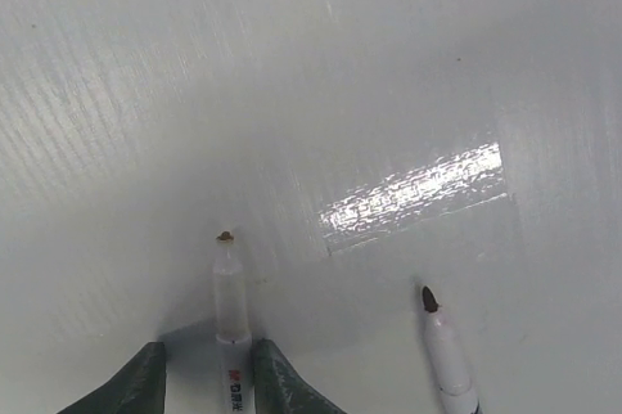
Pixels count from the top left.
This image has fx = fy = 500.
- the white pen seen at <453, 372> fingertip range (centimeters): 7
